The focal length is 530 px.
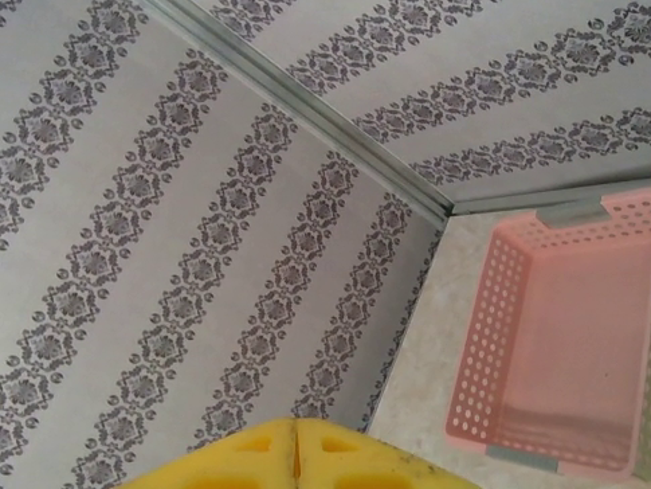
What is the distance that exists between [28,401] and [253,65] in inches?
21.68

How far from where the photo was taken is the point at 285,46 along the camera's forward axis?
0.738 metres

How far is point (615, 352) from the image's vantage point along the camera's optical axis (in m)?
0.582

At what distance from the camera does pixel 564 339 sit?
0.638m

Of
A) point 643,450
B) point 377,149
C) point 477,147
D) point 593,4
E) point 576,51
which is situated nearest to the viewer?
point 643,450

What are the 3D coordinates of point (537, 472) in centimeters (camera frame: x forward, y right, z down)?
(58.8, 23.2, 24.9)

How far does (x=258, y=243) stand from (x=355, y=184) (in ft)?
0.679

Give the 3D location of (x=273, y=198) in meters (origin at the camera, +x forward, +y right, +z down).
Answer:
(0.820, -0.082, -0.072)

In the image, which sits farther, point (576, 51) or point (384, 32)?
point (384, 32)

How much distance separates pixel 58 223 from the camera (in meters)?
0.654

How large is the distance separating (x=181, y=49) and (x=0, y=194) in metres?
0.316

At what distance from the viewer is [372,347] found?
91.1 centimetres

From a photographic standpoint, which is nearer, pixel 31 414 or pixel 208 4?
pixel 31 414

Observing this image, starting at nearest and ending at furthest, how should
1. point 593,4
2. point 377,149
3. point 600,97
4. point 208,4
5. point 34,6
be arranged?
point 593,4 → point 600,97 → point 34,6 → point 208,4 → point 377,149

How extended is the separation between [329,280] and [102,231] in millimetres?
362

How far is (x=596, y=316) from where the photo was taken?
620 millimetres

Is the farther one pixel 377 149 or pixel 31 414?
pixel 377 149

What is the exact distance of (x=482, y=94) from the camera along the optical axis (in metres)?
0.673

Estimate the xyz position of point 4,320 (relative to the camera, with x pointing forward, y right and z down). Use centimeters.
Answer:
(61.8, -39.2, 9.2)

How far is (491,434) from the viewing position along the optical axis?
649 millimetres

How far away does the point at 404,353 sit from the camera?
0.846 metres

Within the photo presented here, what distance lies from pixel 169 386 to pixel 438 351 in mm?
392

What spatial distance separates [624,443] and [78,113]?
731mm
